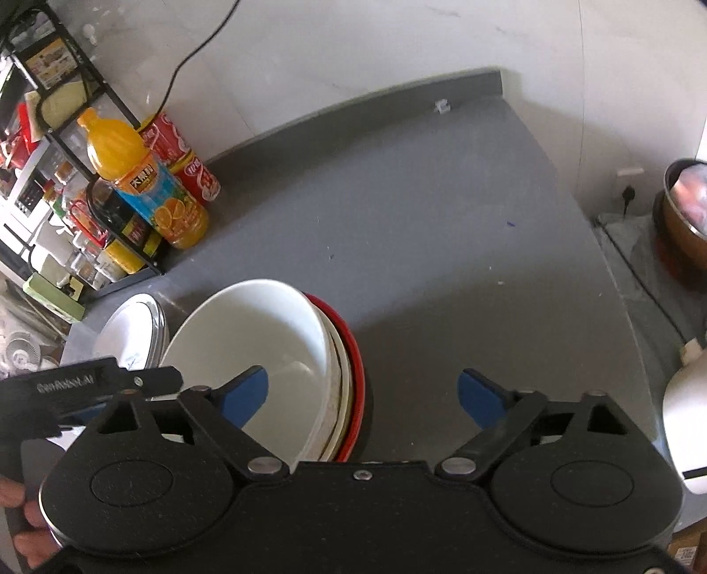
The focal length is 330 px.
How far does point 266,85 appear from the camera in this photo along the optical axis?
17.51 inches

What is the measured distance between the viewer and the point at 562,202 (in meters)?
0.304

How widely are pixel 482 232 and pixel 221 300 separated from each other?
0.828 ft

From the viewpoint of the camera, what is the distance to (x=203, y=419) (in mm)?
69

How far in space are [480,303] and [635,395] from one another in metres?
0.164

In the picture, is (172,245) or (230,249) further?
(172,245)

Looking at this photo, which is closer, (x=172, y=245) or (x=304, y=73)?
(x=304, y=73)

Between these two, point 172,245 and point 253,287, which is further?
point 172,245

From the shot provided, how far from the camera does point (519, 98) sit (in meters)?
0.466

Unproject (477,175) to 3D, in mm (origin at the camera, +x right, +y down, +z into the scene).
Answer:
(137, -140, 362)

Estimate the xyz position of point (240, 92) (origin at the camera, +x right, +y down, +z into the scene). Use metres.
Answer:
(-0.208, -0.334, 0.448)

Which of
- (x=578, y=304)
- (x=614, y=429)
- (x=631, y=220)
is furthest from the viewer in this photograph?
(x=631, y=220)

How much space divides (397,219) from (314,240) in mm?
103

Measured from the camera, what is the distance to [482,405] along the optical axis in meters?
0.107

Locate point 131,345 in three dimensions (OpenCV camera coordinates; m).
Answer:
(-0.339, 0.079, 0.384)

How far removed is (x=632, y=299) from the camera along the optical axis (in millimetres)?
433

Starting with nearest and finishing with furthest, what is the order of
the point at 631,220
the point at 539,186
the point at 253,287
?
the point at 253,287 → the point at 539,186 → the point at 631,220

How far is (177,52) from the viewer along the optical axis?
1.180ft

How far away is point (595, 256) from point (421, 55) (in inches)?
15.54

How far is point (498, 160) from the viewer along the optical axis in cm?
36.6

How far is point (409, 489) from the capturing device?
51mm

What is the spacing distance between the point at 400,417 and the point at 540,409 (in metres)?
0.191

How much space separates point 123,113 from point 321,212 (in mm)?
442
